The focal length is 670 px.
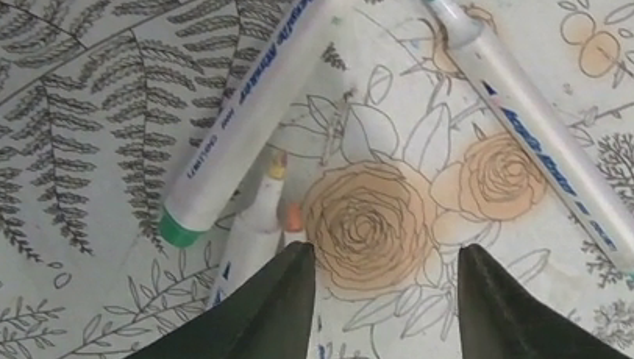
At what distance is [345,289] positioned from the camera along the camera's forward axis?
0.190m

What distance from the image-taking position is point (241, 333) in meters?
0.095

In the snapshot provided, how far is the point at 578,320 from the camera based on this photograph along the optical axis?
20.0 centimetres

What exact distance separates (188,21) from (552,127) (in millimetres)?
95

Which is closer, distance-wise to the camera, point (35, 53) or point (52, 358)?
point (35, 53)

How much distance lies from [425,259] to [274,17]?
0.257 feet

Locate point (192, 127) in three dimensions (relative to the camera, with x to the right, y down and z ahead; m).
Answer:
(-0.031, -0.013, 0.175)

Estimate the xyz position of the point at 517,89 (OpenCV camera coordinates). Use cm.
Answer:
(5.1, -2.3, 16.5)

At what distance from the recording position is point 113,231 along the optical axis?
0.180 metres

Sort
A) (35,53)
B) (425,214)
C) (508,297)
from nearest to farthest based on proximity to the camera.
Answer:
(508,297), (35,53), (425,214)

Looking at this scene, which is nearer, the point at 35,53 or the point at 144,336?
the point at 35,53

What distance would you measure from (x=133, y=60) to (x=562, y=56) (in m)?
0.111

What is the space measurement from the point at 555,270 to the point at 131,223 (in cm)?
12.0

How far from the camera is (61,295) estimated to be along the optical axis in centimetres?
18.4

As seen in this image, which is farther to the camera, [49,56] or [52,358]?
[52,358]

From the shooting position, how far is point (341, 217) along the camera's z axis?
184mm

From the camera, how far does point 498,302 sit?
103 mm

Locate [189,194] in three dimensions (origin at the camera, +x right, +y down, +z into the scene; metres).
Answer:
(-0.031, 0.004, 0.170)

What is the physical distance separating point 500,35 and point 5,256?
139 millimetres

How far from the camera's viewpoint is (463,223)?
0.188 metres

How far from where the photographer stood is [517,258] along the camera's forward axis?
0.631 ft

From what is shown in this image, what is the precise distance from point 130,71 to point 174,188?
0.030m

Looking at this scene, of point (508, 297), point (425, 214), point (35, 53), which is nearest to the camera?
point (508, 297)
